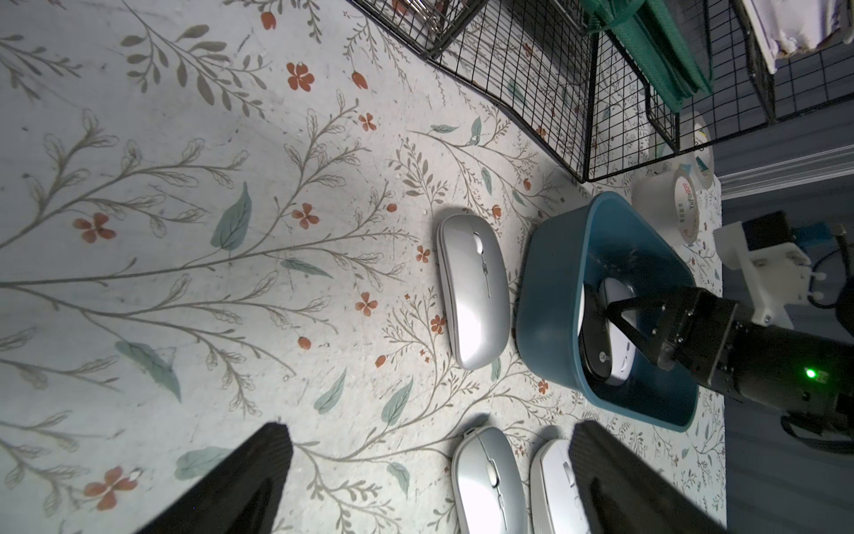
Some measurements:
you're the gripper. is the black mouse at pixel 597,341 less than 20 centimetres from your fingertips? Reply YES or NO.
Answer: NO
Figure out whether the dark teal storage box at pixel 545,297 lies left or right of the hand.
Answer: right
If we only count the gripper's forward direction, how far is the dark teal storage box at pixel 545,297 from the fingertips?
Answer: approx. 13.9 centimetres
